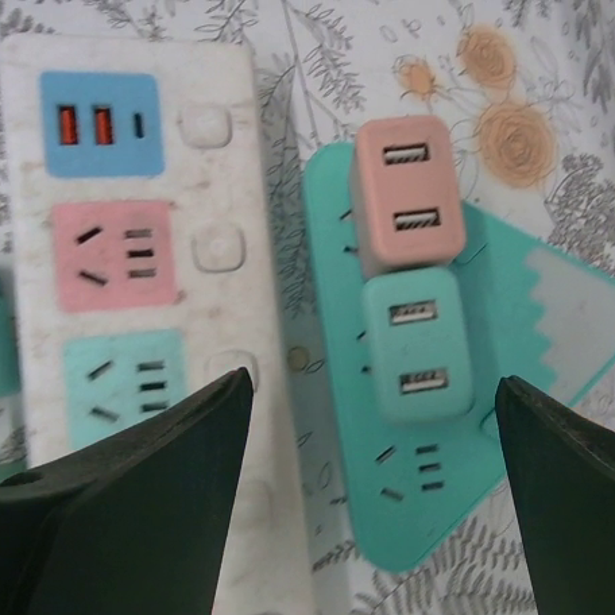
1. Suppose two grippers wait at opposite side edges of the image. Which one, left or right, has the shorter reach to the teal triangular socket?
Right.
2. Is the list [the teal triangular socket, the white power strip] already sorted by image x from largest to smallest, with x growing rightward?
Yes.
3. With a barrier placed midway between the pink plug seen at (407,194) and the white power strip, which side of it in the image, right or left, would the arm reach to grab the white power strip?
Left.
